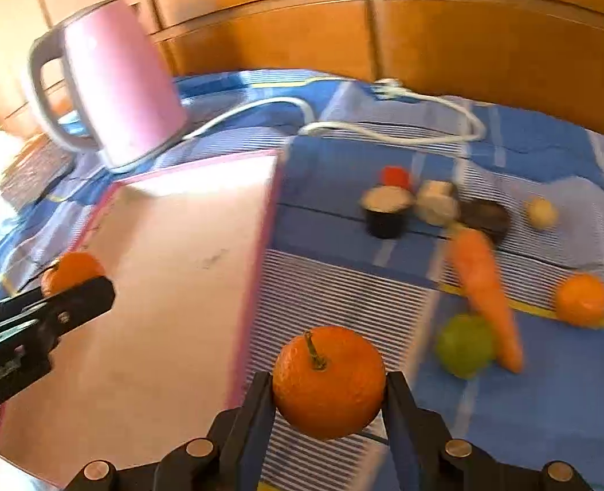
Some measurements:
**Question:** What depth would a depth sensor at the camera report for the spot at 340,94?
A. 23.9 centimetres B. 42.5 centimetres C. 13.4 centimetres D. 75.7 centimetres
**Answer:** B.

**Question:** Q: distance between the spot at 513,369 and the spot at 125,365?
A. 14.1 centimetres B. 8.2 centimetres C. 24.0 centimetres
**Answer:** C.

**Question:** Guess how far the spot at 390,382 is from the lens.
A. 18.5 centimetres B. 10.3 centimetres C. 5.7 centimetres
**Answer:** B.

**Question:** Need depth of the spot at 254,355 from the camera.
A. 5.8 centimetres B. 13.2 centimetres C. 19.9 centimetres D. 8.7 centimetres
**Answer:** C.

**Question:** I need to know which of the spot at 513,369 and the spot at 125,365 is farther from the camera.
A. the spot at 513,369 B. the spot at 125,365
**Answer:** B.

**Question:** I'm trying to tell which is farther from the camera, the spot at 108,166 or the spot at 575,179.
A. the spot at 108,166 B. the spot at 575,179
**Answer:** A.

